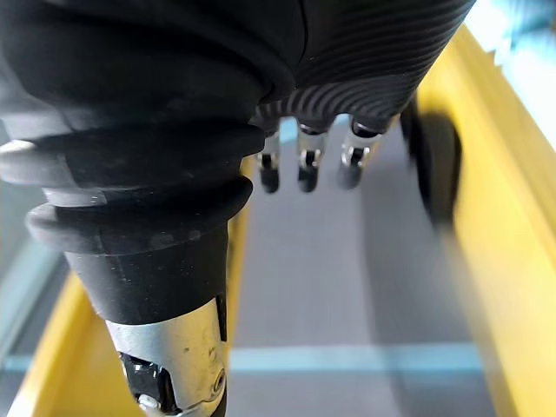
Input: Guess how far the surface at (x=356, y=118) is from the lens.
Output: 127 mm
Input: Guess how far the surface at (x=379, y=82) is from the lens.
Output: 93 mm
Input: Guess how far the surface at (x=360, y=16) is from the lens.
Output: 64 mm
Input: Guess how far the surface at (x=385, y=126) is from the lens.
Output: 137 mm
Input: Guess how far the surface at (x=188, y=389) is from the lens.
Output: 93 mm
Input: Guess how far the surface at (x=271, y=88) is from the lens.
Output: 69 mm
